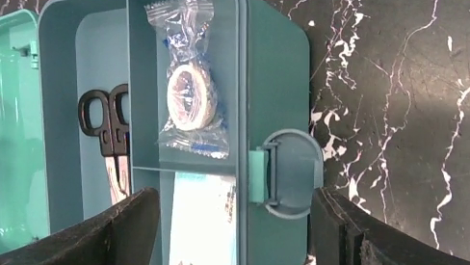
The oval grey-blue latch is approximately 4 cm in width.
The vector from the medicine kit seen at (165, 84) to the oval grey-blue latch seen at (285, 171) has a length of 10 cm.
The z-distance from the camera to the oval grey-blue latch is 20 cm.
